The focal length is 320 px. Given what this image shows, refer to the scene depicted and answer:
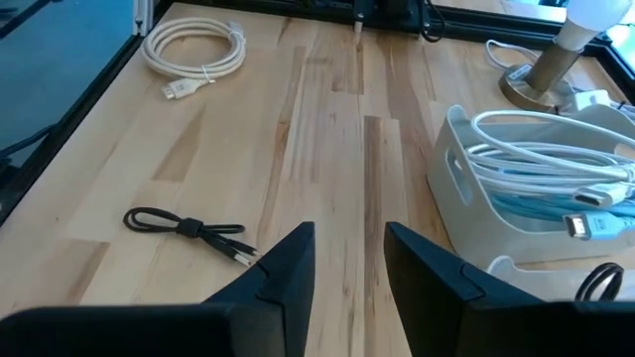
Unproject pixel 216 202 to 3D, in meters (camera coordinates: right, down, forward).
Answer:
(-0.103, 0.023, 0.310)

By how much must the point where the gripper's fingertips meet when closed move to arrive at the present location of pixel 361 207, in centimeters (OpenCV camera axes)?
(2.7, 1.0, 21.4)

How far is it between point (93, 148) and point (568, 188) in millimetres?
432

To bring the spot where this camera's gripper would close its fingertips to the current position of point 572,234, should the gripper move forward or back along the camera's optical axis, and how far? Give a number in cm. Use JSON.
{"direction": "forward", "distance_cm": 10.2}

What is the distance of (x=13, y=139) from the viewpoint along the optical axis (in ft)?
1.055

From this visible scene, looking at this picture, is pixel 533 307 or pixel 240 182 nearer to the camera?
pixel 533 307

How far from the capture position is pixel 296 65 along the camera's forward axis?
456 mm

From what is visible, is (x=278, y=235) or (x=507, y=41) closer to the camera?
(x=278, y=235)

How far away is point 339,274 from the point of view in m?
0.280

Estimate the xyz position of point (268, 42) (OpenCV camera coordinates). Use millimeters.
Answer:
(-84, -208, 485)

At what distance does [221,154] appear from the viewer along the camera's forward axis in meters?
0.347

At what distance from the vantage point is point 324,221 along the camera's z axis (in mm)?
309

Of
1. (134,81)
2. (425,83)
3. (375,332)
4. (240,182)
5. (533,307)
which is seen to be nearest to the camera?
(533,307)

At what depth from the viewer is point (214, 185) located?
321 mm

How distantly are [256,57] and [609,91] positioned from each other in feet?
1.779

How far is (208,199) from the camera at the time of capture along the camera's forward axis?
1.021ft

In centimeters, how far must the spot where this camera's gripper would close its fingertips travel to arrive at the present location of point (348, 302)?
17.7

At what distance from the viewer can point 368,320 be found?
0.848ft

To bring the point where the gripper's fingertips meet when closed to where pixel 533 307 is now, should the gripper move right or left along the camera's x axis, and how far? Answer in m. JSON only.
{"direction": "right", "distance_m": 0.017}

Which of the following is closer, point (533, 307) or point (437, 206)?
point (533, 307)

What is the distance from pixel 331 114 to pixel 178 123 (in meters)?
0.181

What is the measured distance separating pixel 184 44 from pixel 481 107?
1.414 feet

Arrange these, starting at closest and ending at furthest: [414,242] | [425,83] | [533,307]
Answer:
[533,307] < [414,242] < [425,83]

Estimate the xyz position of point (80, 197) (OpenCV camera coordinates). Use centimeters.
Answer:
(-22.8, 1.7, 29.8)

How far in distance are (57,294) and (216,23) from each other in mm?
392

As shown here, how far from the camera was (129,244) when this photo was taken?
276 mm

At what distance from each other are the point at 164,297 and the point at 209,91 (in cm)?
25.5
